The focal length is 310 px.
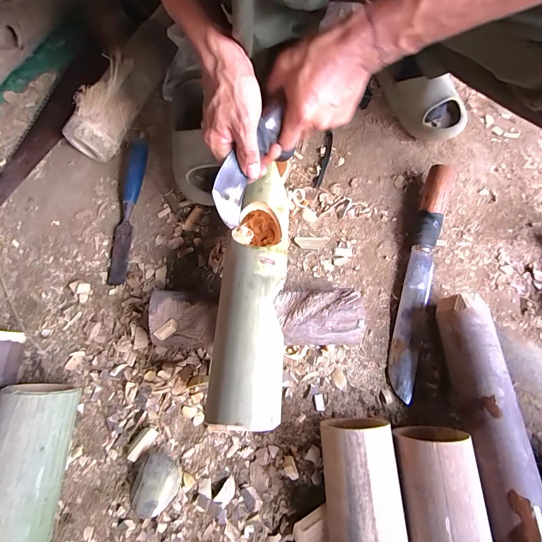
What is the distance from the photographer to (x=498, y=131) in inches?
21.36

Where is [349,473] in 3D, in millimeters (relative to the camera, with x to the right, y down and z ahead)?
(82, 210, 322)

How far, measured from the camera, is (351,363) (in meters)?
0.430

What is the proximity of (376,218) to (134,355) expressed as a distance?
412 mm

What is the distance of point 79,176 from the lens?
50.4cm

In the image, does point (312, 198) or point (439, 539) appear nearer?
point (439, 539)

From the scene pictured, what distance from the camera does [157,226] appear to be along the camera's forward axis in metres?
0.482

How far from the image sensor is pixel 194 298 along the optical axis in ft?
1.304

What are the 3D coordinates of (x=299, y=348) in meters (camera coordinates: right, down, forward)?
(0.039, 0.105, 0.423)

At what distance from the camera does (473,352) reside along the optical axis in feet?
1.212

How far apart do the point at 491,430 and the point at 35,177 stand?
72.2cm

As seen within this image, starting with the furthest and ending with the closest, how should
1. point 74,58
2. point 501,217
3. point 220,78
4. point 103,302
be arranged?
point 74,58
point 501,217
point 103,302
point 220,78

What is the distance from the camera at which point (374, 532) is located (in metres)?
0.304

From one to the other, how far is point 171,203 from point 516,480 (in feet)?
1.818

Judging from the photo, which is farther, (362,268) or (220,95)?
(362,268)

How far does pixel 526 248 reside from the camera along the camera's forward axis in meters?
0.475

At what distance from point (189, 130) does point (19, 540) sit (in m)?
0.524

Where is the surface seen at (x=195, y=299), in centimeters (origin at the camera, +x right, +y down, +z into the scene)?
(-9.7, 3.6, 39.7)

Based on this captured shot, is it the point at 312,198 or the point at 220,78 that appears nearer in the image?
the point at 220,78

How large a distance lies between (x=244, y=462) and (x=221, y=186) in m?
0.340

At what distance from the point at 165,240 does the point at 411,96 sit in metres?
0.470

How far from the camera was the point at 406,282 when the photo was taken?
0.447 meters

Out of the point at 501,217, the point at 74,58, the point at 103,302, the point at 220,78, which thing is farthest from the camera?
the point at 74,58
